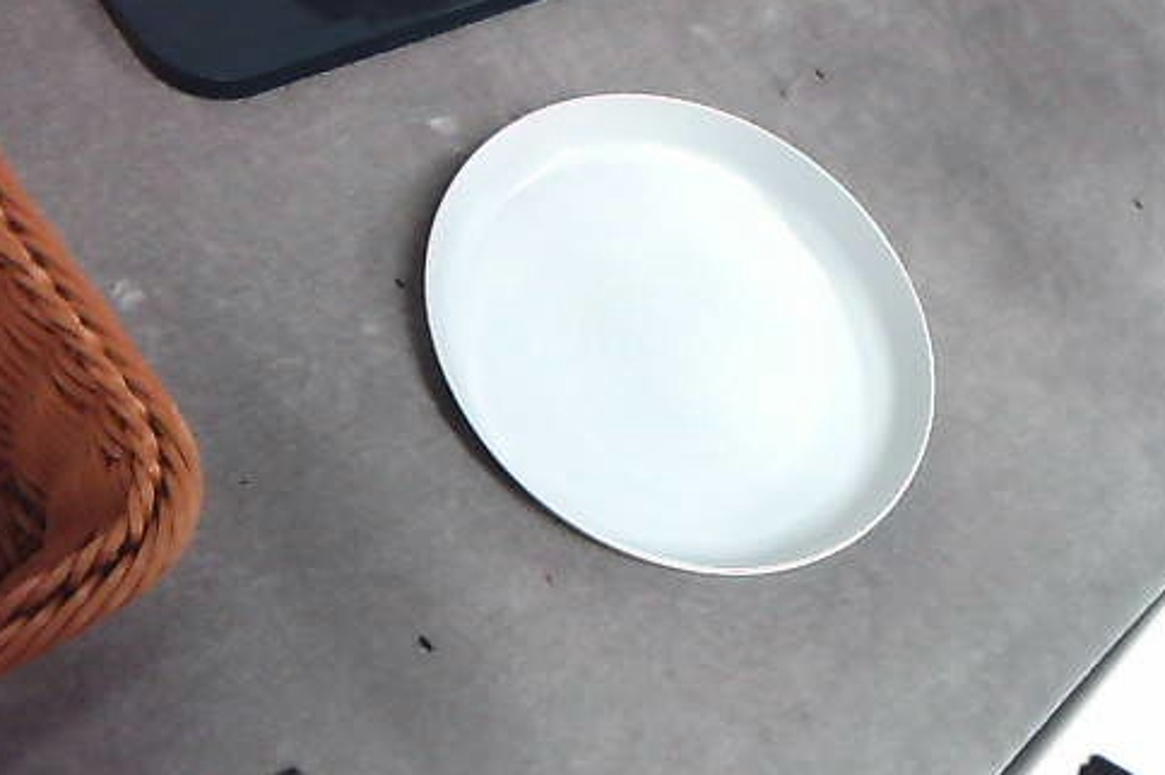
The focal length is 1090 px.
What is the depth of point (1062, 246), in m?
0.490
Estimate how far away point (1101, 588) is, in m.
0.426
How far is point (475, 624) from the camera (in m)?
0.331
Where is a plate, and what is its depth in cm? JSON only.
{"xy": [675, 333], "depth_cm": 39.2}
